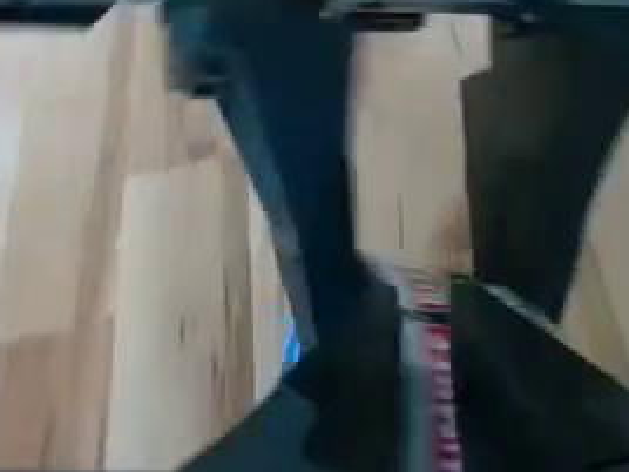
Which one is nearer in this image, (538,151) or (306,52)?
(306,52)

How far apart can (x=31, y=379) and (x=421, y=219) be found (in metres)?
0.125

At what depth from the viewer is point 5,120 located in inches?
11.27

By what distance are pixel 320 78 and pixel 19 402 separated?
0.158m

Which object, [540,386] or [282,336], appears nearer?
[540,386]

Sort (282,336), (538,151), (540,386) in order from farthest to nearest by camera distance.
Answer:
(282,336)
(538,151)
(540,386)

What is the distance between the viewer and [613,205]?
19.8 cm

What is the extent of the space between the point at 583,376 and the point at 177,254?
0.576 ft

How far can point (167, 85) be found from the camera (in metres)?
0.268

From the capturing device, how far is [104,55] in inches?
11.21

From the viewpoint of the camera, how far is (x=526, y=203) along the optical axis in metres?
0.147

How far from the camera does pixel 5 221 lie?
0.265 meters

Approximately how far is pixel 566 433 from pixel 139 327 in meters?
0.181

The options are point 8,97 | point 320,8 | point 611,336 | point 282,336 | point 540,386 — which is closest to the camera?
point 540,386

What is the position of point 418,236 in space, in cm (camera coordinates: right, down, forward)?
(3.0, 0.0, 21.3)

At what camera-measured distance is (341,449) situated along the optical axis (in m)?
0.062

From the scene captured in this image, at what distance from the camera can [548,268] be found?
0.147 meters

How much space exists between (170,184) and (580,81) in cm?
14.8

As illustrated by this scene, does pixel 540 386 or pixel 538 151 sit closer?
pixel 540 386

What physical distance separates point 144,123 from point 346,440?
21.7cm

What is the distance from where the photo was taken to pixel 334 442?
0.063 m

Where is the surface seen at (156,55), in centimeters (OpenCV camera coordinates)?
(-5.7, -6.6, 27.6)

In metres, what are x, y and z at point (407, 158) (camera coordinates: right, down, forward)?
(0.028, -0.023, 0.225)
